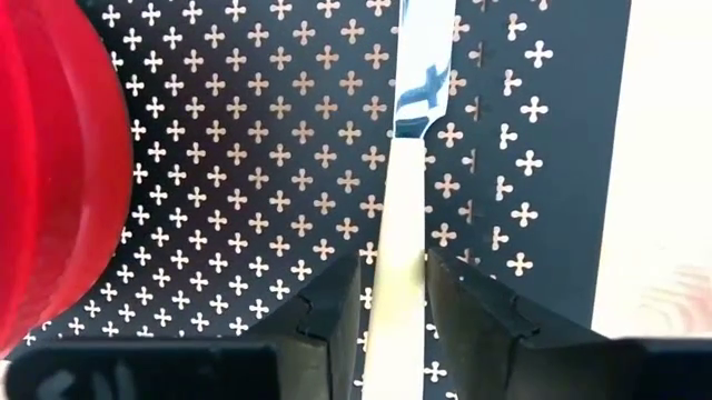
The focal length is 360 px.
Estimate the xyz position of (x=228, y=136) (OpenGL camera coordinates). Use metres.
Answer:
(-0.046, 0.024, -0.129)

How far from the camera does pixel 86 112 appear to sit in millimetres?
100

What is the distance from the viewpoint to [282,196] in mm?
127

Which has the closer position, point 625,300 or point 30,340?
point 625,300

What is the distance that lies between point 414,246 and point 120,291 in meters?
0.12

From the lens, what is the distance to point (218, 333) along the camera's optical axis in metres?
0.14

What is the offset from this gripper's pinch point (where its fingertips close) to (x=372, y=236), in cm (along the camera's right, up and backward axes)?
(-0.6, 0.7, -1.4)

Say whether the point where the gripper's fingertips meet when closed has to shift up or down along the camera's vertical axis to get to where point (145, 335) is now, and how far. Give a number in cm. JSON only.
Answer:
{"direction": "down", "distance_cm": 3.6}

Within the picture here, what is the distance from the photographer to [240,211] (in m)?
0.13

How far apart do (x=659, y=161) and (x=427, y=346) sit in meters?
0.10

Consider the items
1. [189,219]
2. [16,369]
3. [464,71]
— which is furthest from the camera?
[189,219]

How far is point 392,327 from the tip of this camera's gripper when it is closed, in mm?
21

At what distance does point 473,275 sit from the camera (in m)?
0.08

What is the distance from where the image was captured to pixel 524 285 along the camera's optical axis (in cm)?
11.7

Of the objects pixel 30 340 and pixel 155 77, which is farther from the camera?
pixel 30 340

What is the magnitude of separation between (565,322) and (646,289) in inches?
3.36

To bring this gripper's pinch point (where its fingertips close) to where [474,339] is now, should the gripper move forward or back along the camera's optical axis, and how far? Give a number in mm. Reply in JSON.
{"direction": "back", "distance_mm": 37}

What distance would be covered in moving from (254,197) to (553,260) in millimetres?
103

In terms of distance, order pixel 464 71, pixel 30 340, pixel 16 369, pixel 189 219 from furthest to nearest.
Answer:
pixel 30 340
pixel 189 219
pixel 464 71
pixel 16 369

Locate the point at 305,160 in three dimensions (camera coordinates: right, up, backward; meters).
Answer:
(-0.018, 0.014, -0.124)

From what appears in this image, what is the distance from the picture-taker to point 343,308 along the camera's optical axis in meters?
0.07

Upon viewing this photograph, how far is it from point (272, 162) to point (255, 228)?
2.5cm

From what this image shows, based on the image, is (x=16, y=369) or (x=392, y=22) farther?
(x=392, y=22)

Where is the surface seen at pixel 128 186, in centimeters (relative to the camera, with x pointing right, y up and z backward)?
(-8.1, 0.6, -12.5)

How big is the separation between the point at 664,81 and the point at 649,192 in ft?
0.12

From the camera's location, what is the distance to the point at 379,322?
11.3cm

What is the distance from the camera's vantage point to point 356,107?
11.9 cm
